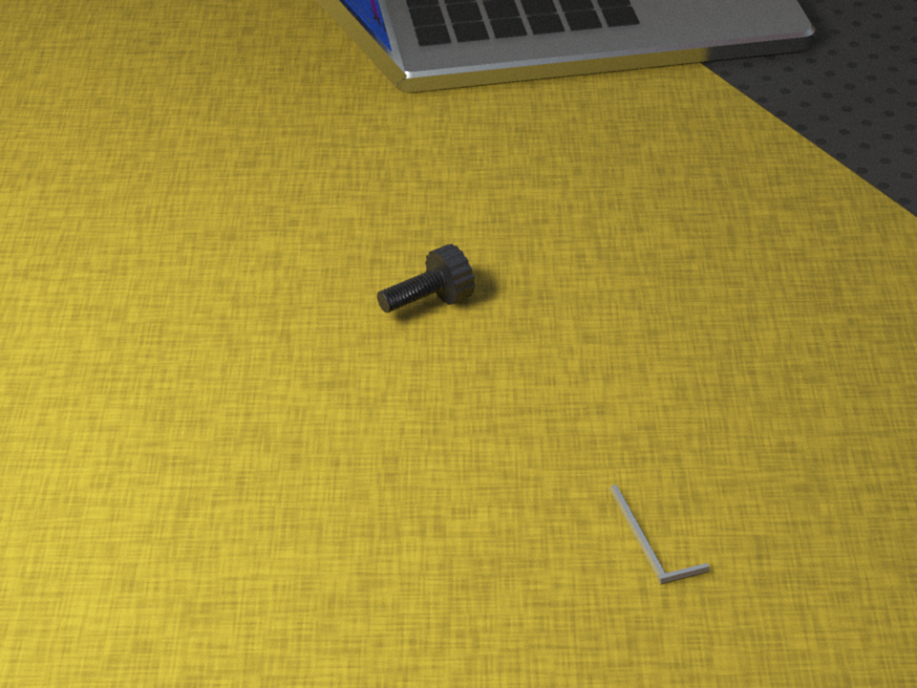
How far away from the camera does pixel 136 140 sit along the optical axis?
2.905 ft

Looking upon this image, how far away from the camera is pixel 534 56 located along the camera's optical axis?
91.3 centimetres

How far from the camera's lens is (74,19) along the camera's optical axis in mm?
971

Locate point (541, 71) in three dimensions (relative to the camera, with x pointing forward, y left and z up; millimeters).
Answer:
(914, -40, 133)

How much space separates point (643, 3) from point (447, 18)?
10.0 centimetres

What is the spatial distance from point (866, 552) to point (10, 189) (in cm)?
42.1

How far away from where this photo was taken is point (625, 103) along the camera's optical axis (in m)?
0.90

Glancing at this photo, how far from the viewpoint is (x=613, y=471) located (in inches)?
28.00

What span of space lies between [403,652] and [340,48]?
396 millimetres

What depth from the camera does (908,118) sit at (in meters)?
0.89

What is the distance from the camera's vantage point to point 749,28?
0.93 meters

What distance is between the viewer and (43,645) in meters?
0.65

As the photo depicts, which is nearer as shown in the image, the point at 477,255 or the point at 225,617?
the point at 225,617

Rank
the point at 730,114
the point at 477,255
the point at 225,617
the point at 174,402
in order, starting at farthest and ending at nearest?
1. the point at 730,114
2. the point at 477,255
3. the point at 174,402
4. the point at 225,617

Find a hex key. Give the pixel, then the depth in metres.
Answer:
(649, 548), 0.676 metres

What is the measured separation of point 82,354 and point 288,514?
130 millimetres

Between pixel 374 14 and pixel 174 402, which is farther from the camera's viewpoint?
pixel 374 14

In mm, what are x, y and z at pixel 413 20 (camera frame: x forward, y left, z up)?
(938, 23, 162)
